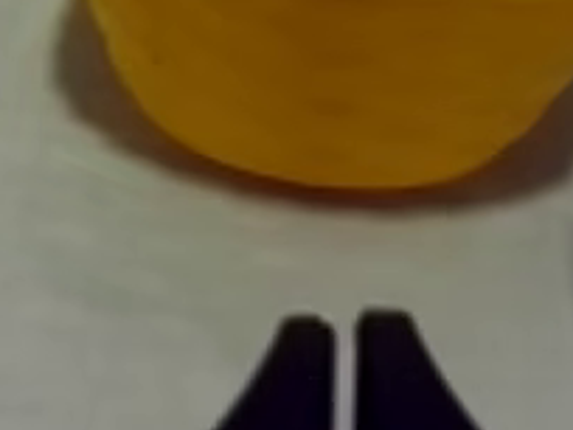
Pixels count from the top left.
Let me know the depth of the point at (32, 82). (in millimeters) Depth: 347 mm.
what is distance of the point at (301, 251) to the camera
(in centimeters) Maybe 32.1 cm.
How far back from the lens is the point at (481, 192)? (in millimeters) Close to 345 mm.
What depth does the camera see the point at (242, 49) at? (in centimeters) The depth is 28.0 cm.
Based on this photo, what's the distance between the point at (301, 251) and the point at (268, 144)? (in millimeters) ~33 mm
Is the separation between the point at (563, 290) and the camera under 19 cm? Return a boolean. false
